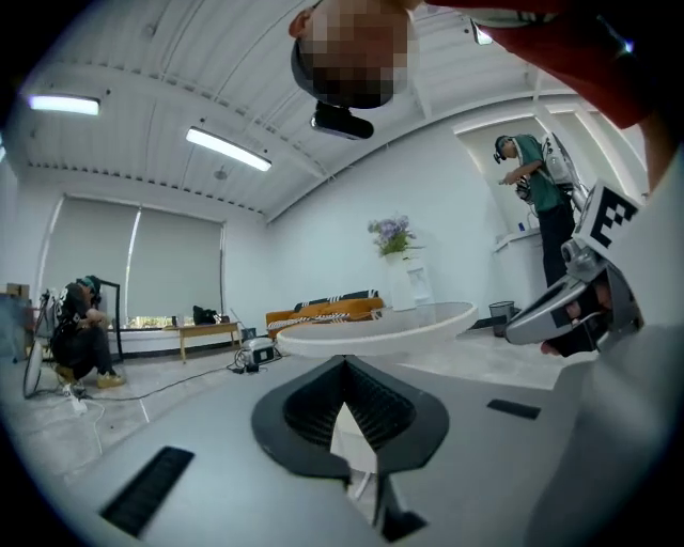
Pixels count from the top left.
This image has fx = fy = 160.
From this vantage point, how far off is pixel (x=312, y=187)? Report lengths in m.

2.70m.

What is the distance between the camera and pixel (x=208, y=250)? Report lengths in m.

2.64m.

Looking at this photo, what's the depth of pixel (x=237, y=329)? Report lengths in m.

2.08m.

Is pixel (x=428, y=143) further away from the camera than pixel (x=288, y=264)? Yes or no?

No.

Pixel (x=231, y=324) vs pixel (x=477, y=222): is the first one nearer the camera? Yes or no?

No.

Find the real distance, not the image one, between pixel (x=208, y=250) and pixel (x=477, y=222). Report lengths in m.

4.26m.

